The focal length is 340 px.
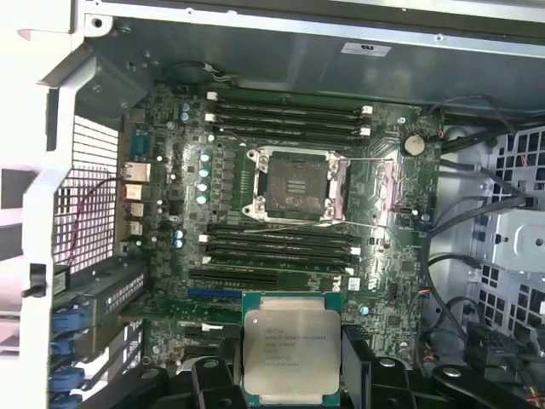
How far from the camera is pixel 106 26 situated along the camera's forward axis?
0.18 meters

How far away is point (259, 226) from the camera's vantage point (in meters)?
0.34

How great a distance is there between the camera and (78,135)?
23.4 cm

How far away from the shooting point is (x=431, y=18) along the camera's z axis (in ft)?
0.61

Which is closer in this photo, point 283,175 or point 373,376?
point 373,376

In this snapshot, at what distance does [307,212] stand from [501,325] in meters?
0.22

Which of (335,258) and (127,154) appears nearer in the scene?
(127,154)

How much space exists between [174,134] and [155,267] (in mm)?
137

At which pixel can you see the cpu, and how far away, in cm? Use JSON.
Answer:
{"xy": [292, 352], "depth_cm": 14.5}

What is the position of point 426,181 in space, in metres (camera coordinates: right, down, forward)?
(0.159, -0.028, 0.346)

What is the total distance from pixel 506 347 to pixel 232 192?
276mm

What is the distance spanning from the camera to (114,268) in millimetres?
300

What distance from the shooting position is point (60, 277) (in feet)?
0.67

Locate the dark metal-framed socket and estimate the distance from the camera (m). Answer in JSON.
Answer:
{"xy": [295, 183], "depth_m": 0.340}

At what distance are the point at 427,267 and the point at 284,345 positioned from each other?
0.826 ft

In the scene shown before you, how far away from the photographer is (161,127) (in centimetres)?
33.7

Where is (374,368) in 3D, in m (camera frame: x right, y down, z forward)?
(0.032, 0.050, 0.105)

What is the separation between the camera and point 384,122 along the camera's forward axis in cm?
34.1

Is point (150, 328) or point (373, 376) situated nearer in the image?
point (373, 376)
